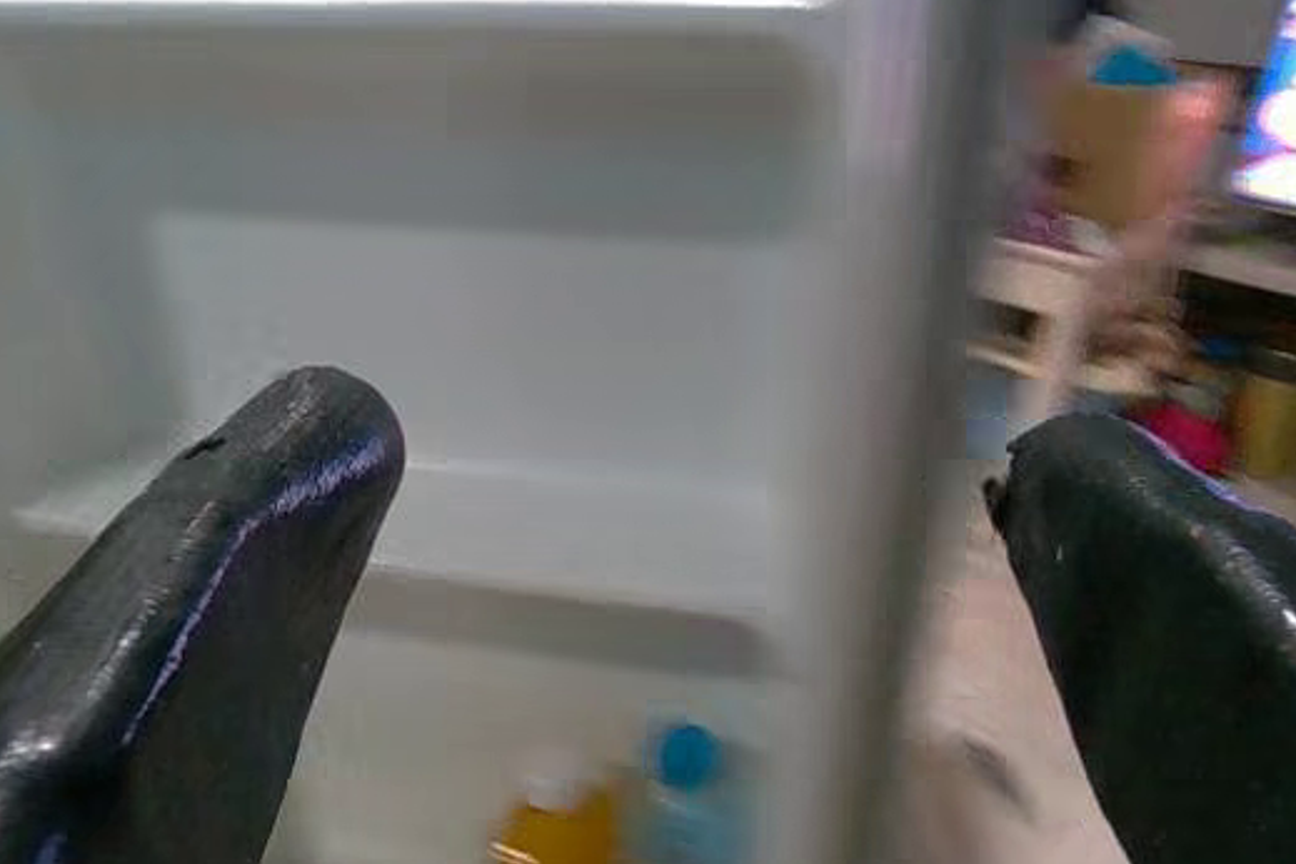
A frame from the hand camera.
Q: If the robot must push one through a tight opening, which is the safer choice, the yellow bottle near column 553, row 850 or the white cap near column 560, row 780? Format: JSON
A: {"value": "the white cap"}
Q: In a smallest-to-largest lineup, would putting the yellow bottle near column 553, row 850 after the white cap near column 560, row 780 be a mistake? Format: JSON
A: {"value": "no"}
